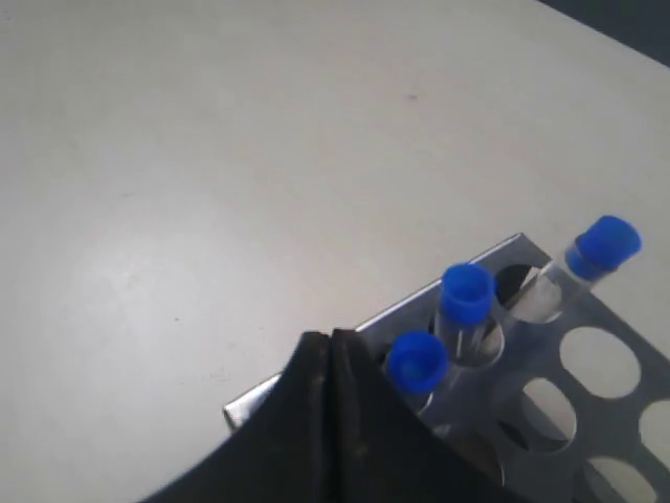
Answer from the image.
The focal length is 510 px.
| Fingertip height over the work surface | 10.5 cm |
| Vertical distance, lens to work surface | 21.5 cm |
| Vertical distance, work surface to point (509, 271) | 8.5 cm |
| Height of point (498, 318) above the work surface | 8.5 cm |
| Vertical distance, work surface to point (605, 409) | 8.4 cm |
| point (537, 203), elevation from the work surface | 0.0 cm |
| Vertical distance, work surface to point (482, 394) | 8.4 cm |
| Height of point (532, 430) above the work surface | 8.2 cm |
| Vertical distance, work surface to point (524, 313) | 8.4 cm |
